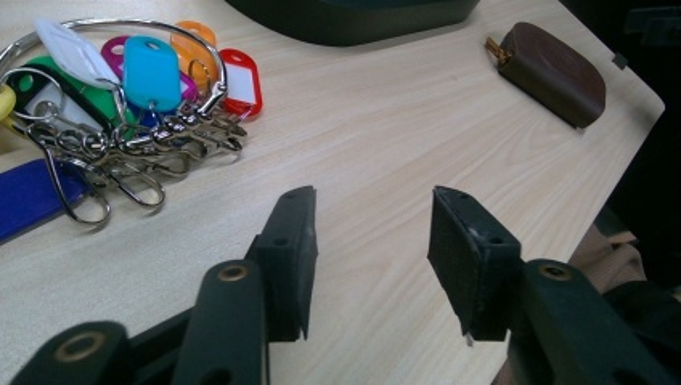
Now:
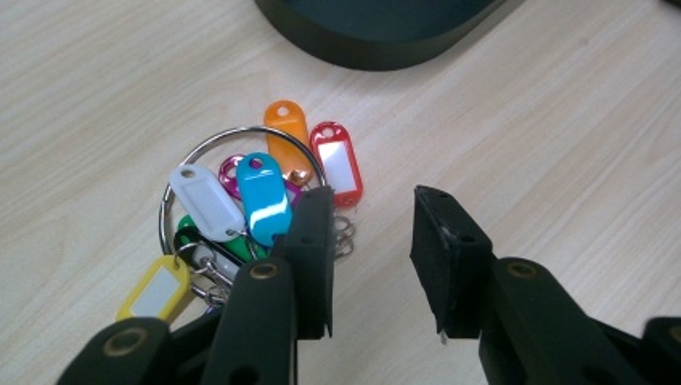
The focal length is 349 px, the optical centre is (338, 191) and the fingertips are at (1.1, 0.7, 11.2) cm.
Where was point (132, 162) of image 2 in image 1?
out of view
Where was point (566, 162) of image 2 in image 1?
[447, 146]
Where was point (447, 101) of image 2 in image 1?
[349, 76]
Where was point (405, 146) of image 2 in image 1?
[309, 93]
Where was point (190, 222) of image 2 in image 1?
[47, 60]
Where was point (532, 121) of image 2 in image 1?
[419, 111]
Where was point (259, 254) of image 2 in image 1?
[128, 116]
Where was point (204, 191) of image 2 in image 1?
[75, 49]
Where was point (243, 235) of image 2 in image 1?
[114, 89]
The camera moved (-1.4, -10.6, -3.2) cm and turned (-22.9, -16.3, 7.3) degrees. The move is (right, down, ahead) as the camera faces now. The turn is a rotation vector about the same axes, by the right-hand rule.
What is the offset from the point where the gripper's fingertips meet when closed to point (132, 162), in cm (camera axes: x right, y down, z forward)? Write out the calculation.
In image 1: out of view, so can't triangulate
Depth ≈ 17.7 cm
Right of the camera ≈ -10.6 cm
Down from the camera ≈ -1.5 cm
From the fingertips = (right, down, depth) - fingertips = (-10.6, -1.5, 17.7) - (1.1, 0.7, 11.2) = (-11.7, -2.2, 6.5) cm
Is that point where the fingertips would close? no
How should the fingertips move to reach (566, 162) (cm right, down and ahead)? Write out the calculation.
In image 1: (447, 146)
Lens distortion: small
Without the rotation = (447, 146) rotated by (22.9, 16.3, -7.3) degrees = (583, -62)
Parallax in y = -62 - 162 = -224 px
Pixels from centre = -62 - 191 = -253 px
Depth = (focal length · move down - pixels from centre · move ahead) / parallax = (349 · (-10.6) - (-253) · (-3.2)) / (-224) = (-3699.4 - 809.6) / (-224) = -4509 / (-224) = 20.1 cm
Right of the camera = (x - centre x) · depth / focal length = (566 - 338) · 20.1 / 349 = 13.1 cm
Down from the camera = (y - centre y) · depth / focal length = (162 - 191) · 20.1 / 349 = -1.7 cm
From the fingertips = (right, down, depth) - fingertips = (13.1, -1.7, 20.1) - (1.1, 0.7, 11.2) = (12.0, -2.4, 8.9) cm
Is that point where the fingertips would close? no
